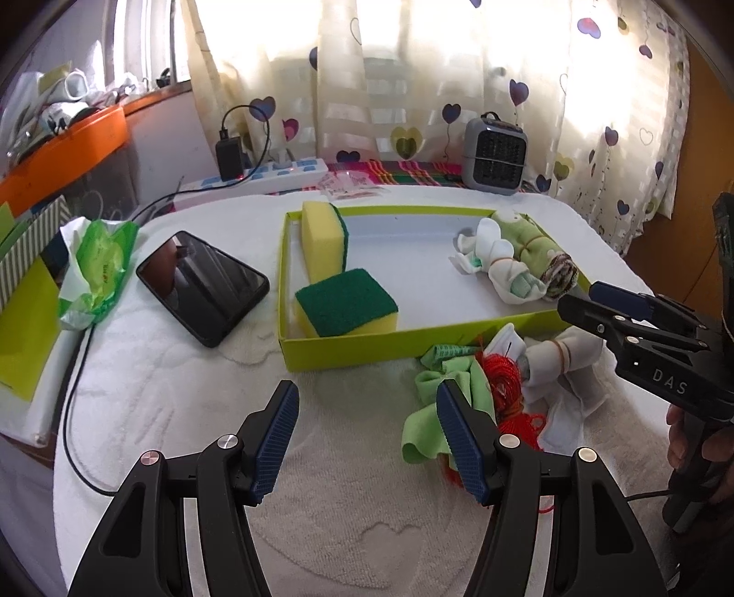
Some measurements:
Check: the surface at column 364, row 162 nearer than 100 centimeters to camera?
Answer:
Yep
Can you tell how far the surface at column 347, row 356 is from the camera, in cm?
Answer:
Estimated at 17.1 centimeters.
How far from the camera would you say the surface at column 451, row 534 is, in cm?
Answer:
I'd estimate 11.4 centimeters.
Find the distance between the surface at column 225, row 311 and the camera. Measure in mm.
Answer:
Approximately 199 millimeters.
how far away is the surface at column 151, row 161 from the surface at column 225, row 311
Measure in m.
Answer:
About 0.457 meters, straight-line.
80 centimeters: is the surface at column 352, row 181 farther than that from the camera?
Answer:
Nope
